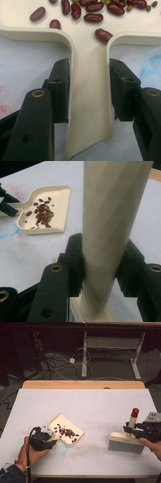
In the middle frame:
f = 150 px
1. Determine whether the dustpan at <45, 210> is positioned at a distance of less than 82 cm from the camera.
Yes
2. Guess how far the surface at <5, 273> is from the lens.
About 26.2 cm
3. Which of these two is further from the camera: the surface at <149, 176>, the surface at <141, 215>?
The surface at <149, 176>
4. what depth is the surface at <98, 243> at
About 6.9 cm
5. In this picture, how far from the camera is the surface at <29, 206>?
About 38.4 cm
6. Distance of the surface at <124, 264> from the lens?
About 8.0 cm
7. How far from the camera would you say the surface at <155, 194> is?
About 35.5 cm
